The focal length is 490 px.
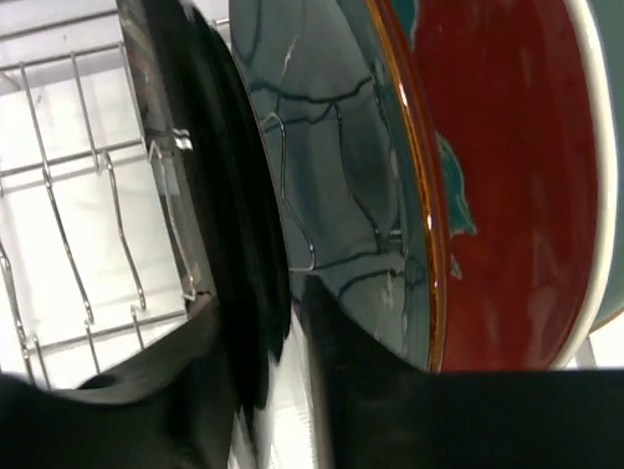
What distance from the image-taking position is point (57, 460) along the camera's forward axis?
0.042 m

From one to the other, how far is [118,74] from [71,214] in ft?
0.315

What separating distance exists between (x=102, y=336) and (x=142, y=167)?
112mm

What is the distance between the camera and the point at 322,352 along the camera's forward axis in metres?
0.089

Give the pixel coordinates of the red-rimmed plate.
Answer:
(489,133)

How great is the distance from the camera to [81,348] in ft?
1.012

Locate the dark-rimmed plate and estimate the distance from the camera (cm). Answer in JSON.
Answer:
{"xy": [223, 171], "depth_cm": 11.2}

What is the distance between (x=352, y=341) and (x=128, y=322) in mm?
255

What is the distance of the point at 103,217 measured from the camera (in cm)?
31.1

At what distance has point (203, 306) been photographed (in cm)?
11.4

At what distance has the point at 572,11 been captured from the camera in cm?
11.2

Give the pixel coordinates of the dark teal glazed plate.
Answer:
(341, 133)

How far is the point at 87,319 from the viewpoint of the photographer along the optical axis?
0.309 m

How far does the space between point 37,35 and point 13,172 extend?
0.090 metres

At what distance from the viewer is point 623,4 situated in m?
0.145

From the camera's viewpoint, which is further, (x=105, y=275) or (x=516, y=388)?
(x=105, y=275)

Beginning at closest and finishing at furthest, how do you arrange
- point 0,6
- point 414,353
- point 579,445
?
point 579,445 → point 414,353 → point 0,6

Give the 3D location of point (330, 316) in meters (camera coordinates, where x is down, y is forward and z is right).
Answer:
(0.018, 0.107, 0.004)

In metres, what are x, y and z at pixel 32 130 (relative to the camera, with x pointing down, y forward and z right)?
(-0.067, 0.305, -0.179)

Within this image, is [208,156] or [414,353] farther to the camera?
[414,353]
